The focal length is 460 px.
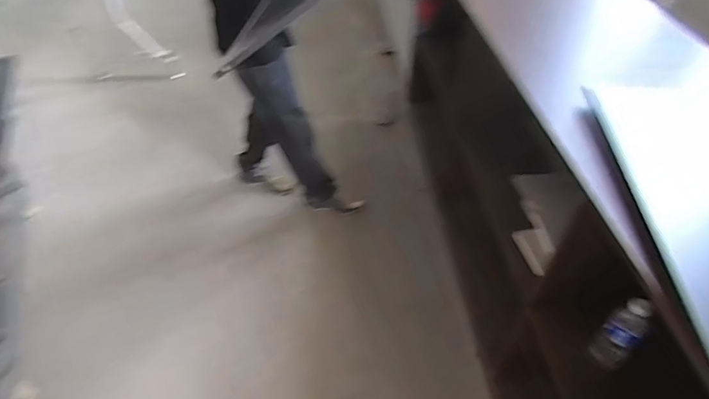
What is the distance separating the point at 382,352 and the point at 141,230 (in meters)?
1.160

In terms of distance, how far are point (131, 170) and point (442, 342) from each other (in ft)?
5.682

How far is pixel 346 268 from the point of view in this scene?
6.476 feet

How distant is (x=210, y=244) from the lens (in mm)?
2008

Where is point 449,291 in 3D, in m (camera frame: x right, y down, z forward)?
(0.390, 0.381, 1.877)

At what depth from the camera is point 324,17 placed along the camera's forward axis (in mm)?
2442

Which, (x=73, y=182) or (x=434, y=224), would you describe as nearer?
(x=434, y=224)

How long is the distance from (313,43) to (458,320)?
5.255ft

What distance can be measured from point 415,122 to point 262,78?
1.167 metres

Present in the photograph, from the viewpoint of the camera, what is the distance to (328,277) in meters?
1.935

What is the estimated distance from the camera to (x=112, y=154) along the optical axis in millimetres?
2475

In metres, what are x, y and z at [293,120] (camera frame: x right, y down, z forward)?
(-0.231, -0.303, 1.751)

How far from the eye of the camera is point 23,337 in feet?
5.008

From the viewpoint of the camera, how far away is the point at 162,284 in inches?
72.99

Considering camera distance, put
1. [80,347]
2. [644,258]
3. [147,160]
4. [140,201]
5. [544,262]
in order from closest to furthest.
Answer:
[644,258] < [544,262] < [80,347] < [140,201] < [147,160]

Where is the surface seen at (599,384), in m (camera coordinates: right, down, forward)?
(0.534, 0.404, 0.988)

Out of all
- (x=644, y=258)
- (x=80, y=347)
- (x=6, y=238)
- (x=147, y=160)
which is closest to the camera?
(x=644, y=258)

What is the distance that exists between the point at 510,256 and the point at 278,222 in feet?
3.640

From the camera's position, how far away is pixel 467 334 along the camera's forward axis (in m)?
1.775

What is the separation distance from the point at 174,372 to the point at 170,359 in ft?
0.186

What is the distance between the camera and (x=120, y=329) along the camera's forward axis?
5.512 ft

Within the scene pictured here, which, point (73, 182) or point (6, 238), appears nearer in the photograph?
point (6, 238)

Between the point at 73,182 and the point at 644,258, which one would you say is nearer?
the point at 644,258
